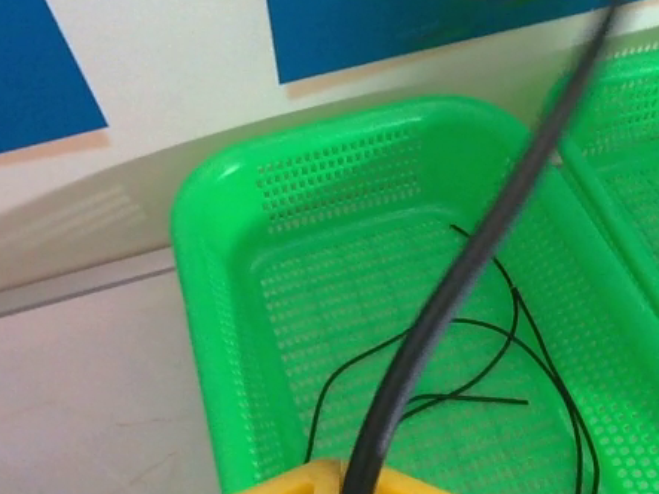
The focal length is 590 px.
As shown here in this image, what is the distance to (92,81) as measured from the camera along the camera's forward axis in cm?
37.9

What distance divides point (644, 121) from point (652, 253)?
0.387ft

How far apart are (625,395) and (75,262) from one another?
1.450 feet

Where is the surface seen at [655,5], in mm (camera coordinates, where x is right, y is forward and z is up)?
(258, 468, 192)

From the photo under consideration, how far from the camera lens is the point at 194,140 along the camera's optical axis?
1.458 ft

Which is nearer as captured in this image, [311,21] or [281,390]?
[311,21]

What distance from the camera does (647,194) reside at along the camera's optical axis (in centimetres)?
50.5

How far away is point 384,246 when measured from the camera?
0.489 metres

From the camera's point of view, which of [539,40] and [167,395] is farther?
[539,40]

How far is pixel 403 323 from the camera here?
44.9 cm

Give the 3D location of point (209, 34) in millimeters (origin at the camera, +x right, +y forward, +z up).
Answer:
(-77, 379, 135)

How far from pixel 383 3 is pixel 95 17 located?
0.595 ft

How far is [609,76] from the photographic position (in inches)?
18.16

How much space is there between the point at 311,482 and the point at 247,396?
0.291 m

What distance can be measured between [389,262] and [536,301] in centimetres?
11.9

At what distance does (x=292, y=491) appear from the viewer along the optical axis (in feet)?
0.263

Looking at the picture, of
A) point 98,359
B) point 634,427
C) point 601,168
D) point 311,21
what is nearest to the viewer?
point 634,427

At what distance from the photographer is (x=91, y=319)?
0.472 metres

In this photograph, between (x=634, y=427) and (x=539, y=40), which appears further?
(x=539, y=40)

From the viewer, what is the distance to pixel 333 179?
0.466 meters

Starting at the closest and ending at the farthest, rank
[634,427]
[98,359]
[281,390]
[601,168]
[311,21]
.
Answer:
[634,427]
[311,21]
[281,390]
[98,359]
[601,168]

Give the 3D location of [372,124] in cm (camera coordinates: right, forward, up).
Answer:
(3.2, 44.3, 9.2)

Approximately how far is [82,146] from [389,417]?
16.13 inches
